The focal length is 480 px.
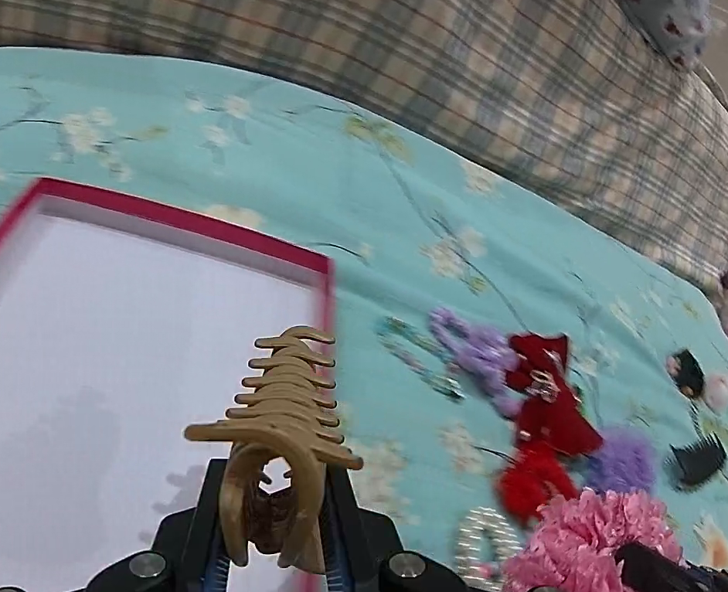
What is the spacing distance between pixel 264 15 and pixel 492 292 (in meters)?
0.335

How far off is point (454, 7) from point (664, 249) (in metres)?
0.554

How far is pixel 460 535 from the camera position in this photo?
0.254 meters

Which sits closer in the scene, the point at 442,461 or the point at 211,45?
the point at 442,461

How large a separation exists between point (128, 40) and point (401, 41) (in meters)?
0.266

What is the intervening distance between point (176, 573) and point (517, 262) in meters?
0.442

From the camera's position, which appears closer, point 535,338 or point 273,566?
point 273,566

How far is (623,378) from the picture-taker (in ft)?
1.424

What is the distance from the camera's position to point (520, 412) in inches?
14.18

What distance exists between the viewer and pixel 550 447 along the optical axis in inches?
12.82

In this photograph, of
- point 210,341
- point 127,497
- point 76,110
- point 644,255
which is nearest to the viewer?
point 127,497

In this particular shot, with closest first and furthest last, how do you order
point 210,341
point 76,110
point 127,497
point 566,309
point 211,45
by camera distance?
point 127,497, point 210,341, point 76,110, point 211,45, point 566,309

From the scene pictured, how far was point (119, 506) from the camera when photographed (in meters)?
0.180

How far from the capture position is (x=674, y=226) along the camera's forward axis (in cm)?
69.6

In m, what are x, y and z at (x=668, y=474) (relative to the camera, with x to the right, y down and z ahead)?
(0.301, 0.154, 0.368)

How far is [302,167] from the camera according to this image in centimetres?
38.8

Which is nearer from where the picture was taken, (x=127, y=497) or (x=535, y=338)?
(x=127, y=497)

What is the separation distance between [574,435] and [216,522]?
0.321m

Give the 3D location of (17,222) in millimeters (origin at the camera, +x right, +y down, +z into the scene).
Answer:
(-212, -53, 239)

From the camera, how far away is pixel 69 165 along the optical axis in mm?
290

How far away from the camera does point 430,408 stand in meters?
0.318

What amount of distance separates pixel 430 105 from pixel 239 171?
0.237 metres

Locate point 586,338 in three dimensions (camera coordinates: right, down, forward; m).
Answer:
(0.229, 0.036, 0.448)
